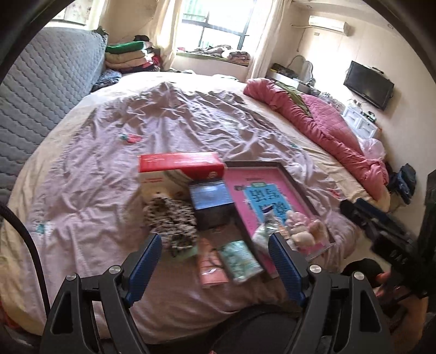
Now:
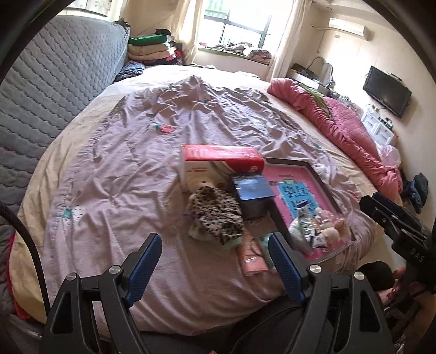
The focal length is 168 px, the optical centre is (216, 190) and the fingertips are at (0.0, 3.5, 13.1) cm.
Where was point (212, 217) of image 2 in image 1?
[162, 229]
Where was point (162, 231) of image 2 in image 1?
[121, 244]
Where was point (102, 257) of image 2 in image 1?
[69, 269]
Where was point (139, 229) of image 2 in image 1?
[100, 242]
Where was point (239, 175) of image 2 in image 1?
[197, 183]
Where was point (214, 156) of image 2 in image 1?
[168, 165]
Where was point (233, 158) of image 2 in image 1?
[189, 165]
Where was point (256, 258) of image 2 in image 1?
[215, 270]
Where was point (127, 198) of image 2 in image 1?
[91, 212]
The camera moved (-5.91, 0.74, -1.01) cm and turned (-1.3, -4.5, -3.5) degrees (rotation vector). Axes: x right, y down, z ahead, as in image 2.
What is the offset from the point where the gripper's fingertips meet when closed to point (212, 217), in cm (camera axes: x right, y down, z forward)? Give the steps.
In image 1: (162, 229)
Lens distortion: too large to triangulate
Estimated depth ≈ 25.4 cm
Right of the camera = (x - centre x) × depth / focal length = (212 - 216) × 25.4 / 168 = -0.6 cm
Down from the camera = (y - centre y) × depth / focal length = (217 - 190) × 25.4 / 168 = 4.1 cm
From the fingertips = (right, down, depth) - fingertips = (-0.6, 4.1, 25.4) - (0.0, 3.5, 13.1) = (-0.6, 0.6, 12.3) cm
Would closing now pinch that exact spot? no
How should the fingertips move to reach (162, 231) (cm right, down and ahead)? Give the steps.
In image 1: (121, 244)
Lens distortion: too large to triangulate
Estimated depth ≈ 27.7 cm
Right of the camera ≈ -9.5 cm
Down from the camera ≈ 7.2 cm
From the fingertips = (right, down, depth) - fingertips = (-9.5, 7.2, 27.7) - (0.0, 3.5, 13.1) = (-9.5, 3.7, 14.6) cm
Would closing now pinch that exact spot? no
